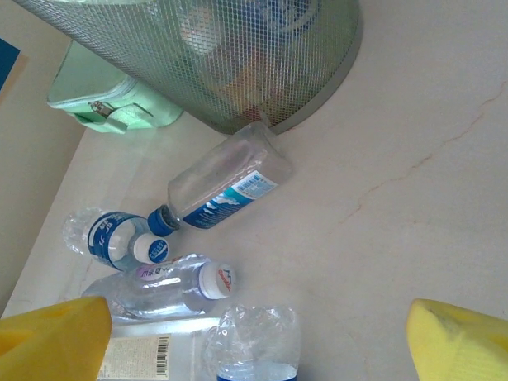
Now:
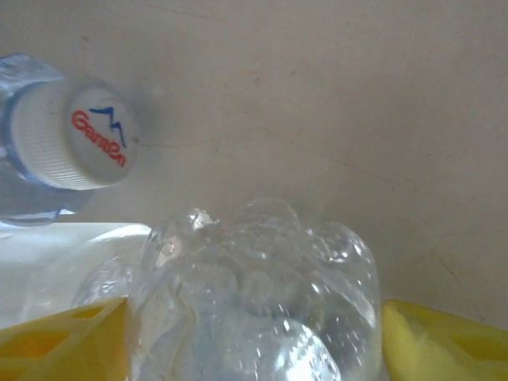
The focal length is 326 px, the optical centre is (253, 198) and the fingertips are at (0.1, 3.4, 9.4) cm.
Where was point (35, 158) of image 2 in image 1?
[205, 286]
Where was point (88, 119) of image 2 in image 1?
[222, 272]
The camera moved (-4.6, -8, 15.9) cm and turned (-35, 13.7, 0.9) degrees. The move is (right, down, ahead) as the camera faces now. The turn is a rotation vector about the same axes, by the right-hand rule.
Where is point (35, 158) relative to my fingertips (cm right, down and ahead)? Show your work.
In image 1: (205, 286)
Lens distortion: small
With the camera's turn undone = (205, 286) rotated by (35, -13.7, -0.9) degrees = (116, 80)
Shift in x = 116 - 35 = 81 px
Pixels from centre = 116 - 253 = -137 px
Depth = (focal length * move right - pixels from centre * move ahead) / shift = (326 * (-4.6) - (-137) * 15.9) / 81 = (-1499.6 - (-2178.3)) / 81 = 678.7 / 81 = 8.4 cm
Right of the camera = (x - centre x) * depth / focal length = (35 - 253) * 8.4 / 326 = -5.6 cm
Down from the camera = (y - centre y) * depth / focal length = (158 - 198) * 8.4 / 326 = -1.0 cm
From the fingertips = (right, down, depth) - fingertips = (-5.6, -1.0, 8.4) - (0.1, 3.4, 9.4) = (-5.7, -4.4, -1.0) cm
Would the fingertips close on that exact spot? no
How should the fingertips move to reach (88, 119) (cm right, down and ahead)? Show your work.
In image 1: (222, 272)
Lens distortion: small
With the camera's turn undone = (222, 272) rotated by (35, -13.7, -0.9) degrees = (133, 63)
Shift in y = 63 - 119 = -56 px
Pixels from centre = 63 - 198 = -135 px
Depth = (focal length * move down - pixels from centre * move ahead) / shift = (326 * (-8) - (-135) * 15.9) / (-56) = (-2608 - (-2146.5)) / (-56) = -461.5 / (-56) = 8.2 cm
Right of the camera = (x - centre x) * depth / focal length = (88 - 253) * 8.2 / 326 = -4.2 cm
Down from the camera = (y - centre y) * depth / focal length = (119 - 198) * 8.2 / 326 = -2.0 cm
From the fingertips = (right, down, depth) - fingertips = (-4.2, -2.0, 8.2) - (0.1, 3.4, 9.4) = (-4.3, -5.4, -1.2) cm
Would the fingertips close on that exact spot? no
